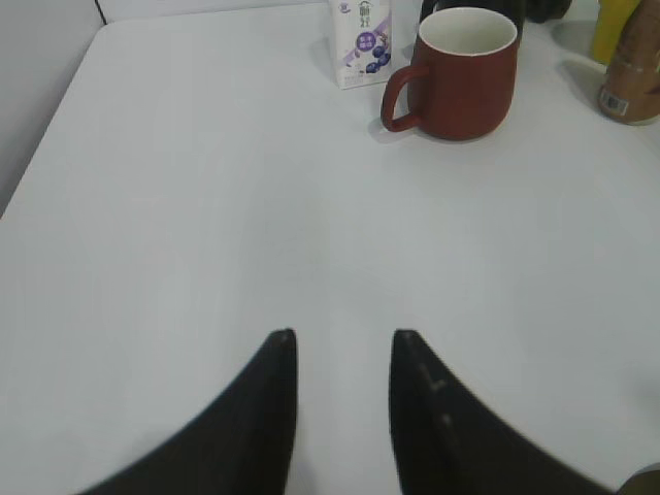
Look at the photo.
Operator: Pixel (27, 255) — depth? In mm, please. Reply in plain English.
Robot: Pixel (27, 255) is at a depth of 389 millimetres.
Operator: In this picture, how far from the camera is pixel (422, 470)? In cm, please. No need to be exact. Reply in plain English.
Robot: Along the camera's viewing axis, pixel (422, 470) is 8 centimetres out.
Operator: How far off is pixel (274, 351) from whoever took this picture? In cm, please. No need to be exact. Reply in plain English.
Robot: Along the camera's viewing axis, pixel (274, 351) is 10 centimetres out.
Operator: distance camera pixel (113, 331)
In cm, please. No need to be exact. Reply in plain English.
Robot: Measured from the camera, pixel (113, 331) is 34 centimetres away.
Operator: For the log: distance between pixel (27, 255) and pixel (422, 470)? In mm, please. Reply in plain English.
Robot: Measured in 3D, the distance from pixel (27, 255) to pixel (422, 470) is 392 millimetres.
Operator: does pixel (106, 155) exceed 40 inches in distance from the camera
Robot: nope
